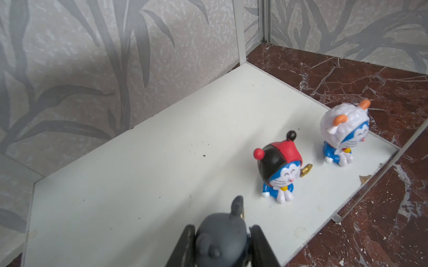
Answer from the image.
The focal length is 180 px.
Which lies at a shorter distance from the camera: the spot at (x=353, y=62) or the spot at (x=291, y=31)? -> The nearer to the camera, of the spot at (x=353, y=62) and the spot at (x=291, y=31), is the spot at (x=353, y=62).
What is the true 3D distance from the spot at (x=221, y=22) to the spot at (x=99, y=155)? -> Going straight from the spot at (x=221, y=22) to the spot at (x=99, y=155) covers 48.0 cm.
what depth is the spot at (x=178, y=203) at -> The camera sees the spot at (x=178, y=203) at a depth of 15.5 cm.
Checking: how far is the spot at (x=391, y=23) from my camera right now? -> Looking through the camera, the spot at (x=391, y=23) is about 42.5 cm away.
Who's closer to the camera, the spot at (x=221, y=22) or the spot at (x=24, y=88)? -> Comparing how far the spot at (x=221, y=22) and the spot at (x=24, y=88) are from the camera, the nearer is the spot at (x=24, y=88).
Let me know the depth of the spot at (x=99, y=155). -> From the lens, the spot at (x=99, y=155) is about 21.6 cm away.
